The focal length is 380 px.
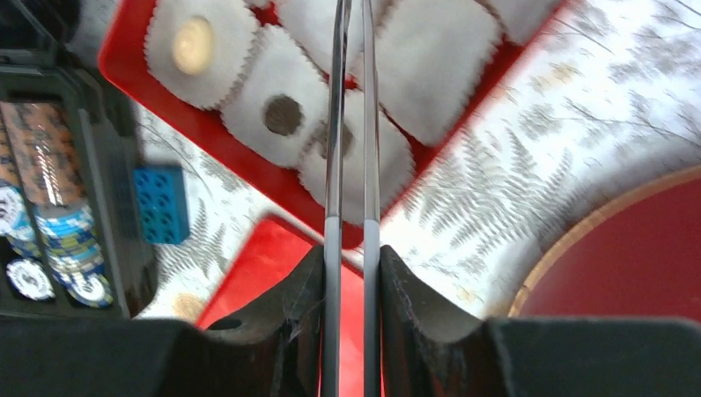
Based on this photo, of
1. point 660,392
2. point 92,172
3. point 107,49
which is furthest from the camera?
point 92,172

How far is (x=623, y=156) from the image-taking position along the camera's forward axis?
0.26 m

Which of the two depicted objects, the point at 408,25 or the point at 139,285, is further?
the point at 139,285

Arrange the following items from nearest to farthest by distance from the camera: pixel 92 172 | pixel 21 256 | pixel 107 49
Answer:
pixel 107 49, pixel 92 172, pixel 21 256

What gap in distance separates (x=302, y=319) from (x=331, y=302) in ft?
0.14

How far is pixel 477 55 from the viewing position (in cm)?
23.8

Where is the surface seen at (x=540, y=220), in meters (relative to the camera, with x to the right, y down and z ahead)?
(0.143, 0.017, 0.284)

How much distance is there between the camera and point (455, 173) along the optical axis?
283 millimetres

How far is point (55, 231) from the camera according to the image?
274 mm

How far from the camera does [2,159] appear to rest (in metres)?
0.27

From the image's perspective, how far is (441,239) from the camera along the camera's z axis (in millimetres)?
302

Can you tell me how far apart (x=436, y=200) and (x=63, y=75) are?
26.9 cm

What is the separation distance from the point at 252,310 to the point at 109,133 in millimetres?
256

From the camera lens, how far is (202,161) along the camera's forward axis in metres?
0.31

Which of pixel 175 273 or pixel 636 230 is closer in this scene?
pixel 636 230

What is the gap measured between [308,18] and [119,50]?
0.392 ft

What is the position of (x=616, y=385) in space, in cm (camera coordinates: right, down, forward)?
(2.1, 1.5, 2.9)

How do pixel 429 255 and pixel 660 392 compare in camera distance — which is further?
pixel 429 255

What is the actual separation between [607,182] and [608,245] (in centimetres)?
4.8

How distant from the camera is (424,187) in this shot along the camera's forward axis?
29.0 centimetres

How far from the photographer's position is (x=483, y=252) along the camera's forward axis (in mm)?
300

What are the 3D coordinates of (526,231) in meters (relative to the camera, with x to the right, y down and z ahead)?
(0.135, 0.025, 0.289)

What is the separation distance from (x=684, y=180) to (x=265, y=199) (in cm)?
29.1
